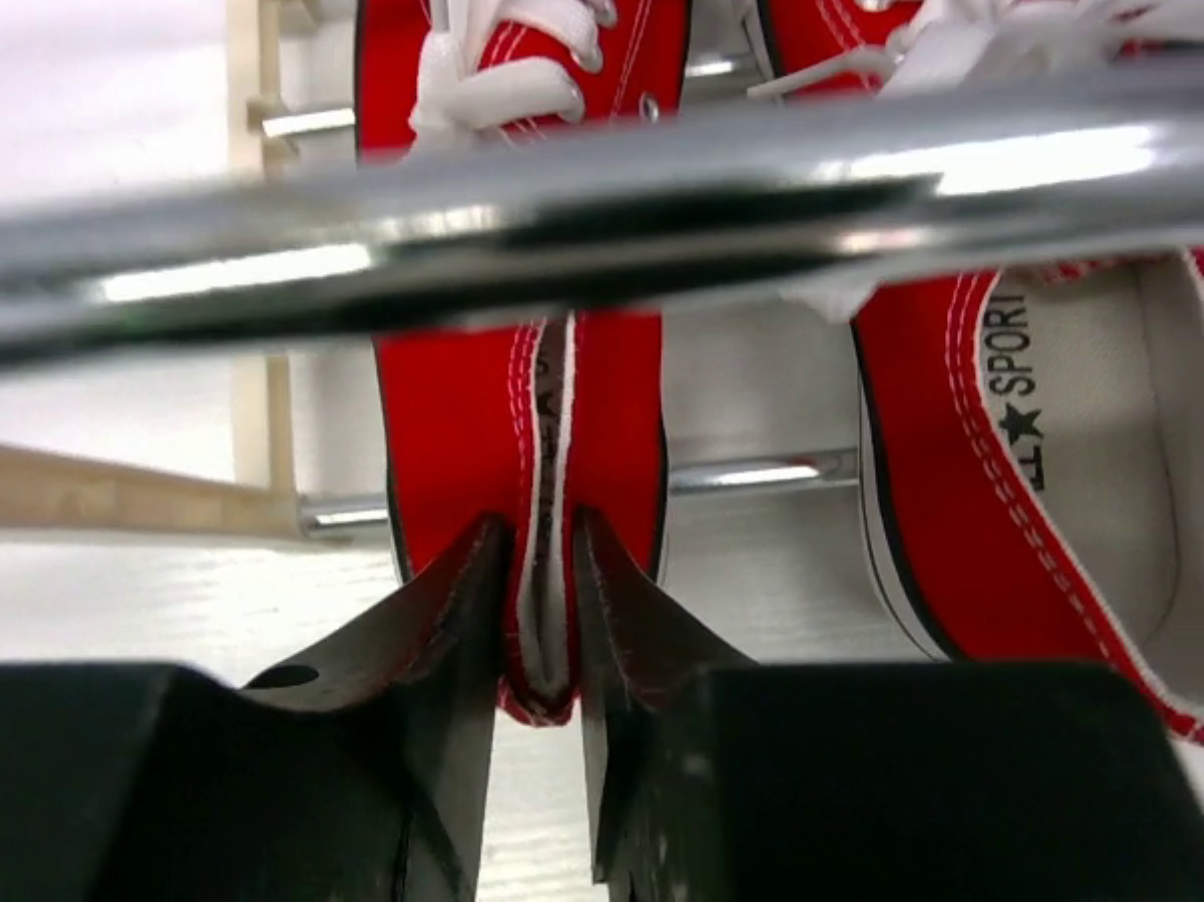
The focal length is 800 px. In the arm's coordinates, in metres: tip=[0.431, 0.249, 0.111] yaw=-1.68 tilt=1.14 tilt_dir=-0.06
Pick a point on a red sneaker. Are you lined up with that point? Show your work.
Red sneaker: at (493, 41)
Going straight down, the gripper lands at: (539, 528)
Gap right in the picture ~ -0.005 m
Gap up in the picture ~ 0.088 m
Picture right, in the arm's axes = (cos(yaw), sin(yaw)) = (cos(-1.68), sin(-1.68)) = (-0.109, -0.994)
Picture up, in the arm's axes = (-sin(yaw), cos(yaw)) = (0.994, -0.109)
Move = gap right * picture right + gap up * picture up = -0.005 * (-0.109, -0.994) + 0.088 * (0.994, -0.109) = (0.088, -0.005) m
New position = tip + move = (0.431, 0.249) + (0.088, -0.005) = (0.519, 0.244) m
Length of the move = sqrt(0.088**2 + (-0.005)**2) = 0.088 m
Lined up (within 0.02 m)? 0.088 >= 0.02, so no
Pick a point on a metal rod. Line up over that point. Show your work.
Metal rod: at (329, 520)
Going straight down, the gripper lands at: (539, 528)
Gap right in the picture ~ -0.062 m
Gap up in the picture ~ 0.009 m
Picture right, in the arm's axes = (cos(yaw), sin(yaw)) = (cos(-1.68), sin(-1.68)) = (-0.109, -0.994)
Picture up, in the arm's axes = (-sin(yaw), cos(yaw)) = (0.994, -0.109)
Move = gap right * picture right + gap up * picture up = -0.062 * (-0.109, -0.994) + 0.009 * (0.994, -0.109) = (0.016, 0.061) m
New position = tip + move = (0.431, 0.249) + (0.016, 0.061) = (0.447, 0.310) m
Length of the move = sqrt(0.016**2 + 0.061**2) = 0.063 m
Lined up to begin with (within 0.02 m)? 0.063 >= 0.02, so no
